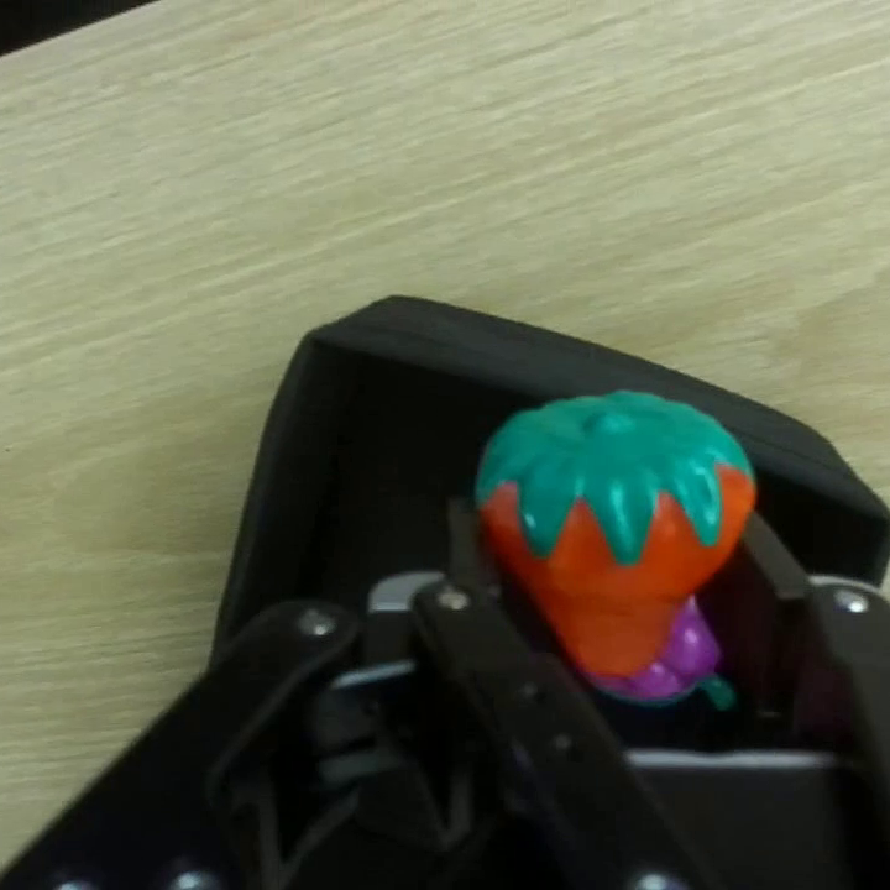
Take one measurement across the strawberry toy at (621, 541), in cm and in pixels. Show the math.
Actual size ~ 4.0 cm
Endpoints: (479, 507), (722, 566)
Size in the image = sqrt((722 - 479)**2 + (566 - 507)**2) = 250 px
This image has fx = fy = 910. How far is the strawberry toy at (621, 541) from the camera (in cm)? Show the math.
Depth = focal length * actual size / size in the image = 910 * 4.0 / 250 = 14.6 cm
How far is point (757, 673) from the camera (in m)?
0.142
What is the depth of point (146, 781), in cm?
9.0
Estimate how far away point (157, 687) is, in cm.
30.4
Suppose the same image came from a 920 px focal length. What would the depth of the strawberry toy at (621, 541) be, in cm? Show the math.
Depth = focal length * actual size / size in the image = 920 * 4.0 / 250 = 14.7 cm
